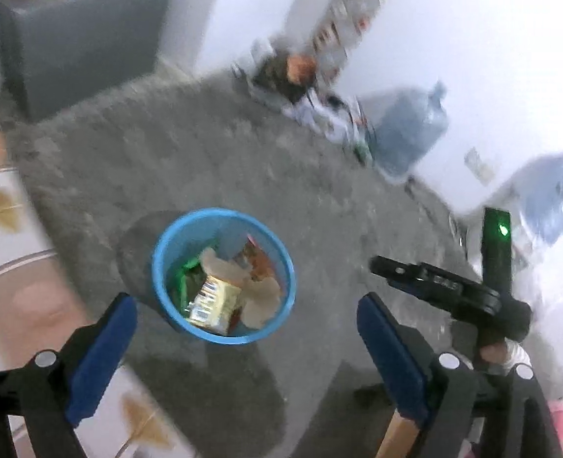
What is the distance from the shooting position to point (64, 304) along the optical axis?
0.567 ft

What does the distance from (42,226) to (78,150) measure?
268 mm

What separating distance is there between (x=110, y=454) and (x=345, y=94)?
4.942ft

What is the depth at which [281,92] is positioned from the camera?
1.07m

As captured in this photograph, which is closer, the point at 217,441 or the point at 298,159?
the point at 217,441

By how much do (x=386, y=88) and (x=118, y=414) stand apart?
144.9 centimetres

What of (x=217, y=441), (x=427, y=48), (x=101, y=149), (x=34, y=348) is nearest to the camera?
(x=34, y=348)

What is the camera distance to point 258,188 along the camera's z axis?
3.044 ft

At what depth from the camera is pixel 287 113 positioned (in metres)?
1.20

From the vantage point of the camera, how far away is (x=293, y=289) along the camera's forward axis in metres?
0.54

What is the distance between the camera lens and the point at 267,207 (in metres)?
0.91

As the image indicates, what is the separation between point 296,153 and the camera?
1097 mm

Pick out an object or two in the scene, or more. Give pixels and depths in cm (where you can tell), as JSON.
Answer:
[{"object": "green wrapper", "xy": [189, 276], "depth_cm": 54.5}, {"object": "yellow snack packet", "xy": [214, 303], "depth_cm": 49.4}, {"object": "blue plastic basket", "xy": [165, 286]}]

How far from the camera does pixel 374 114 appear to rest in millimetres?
1334

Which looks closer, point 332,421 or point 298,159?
point 332,421

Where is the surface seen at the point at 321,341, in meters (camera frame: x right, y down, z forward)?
(0.110, 0.291, 0.751)

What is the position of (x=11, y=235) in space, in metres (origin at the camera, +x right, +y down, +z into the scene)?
(-0.204, 0.007, 0.162)

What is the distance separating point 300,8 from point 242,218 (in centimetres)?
124.7
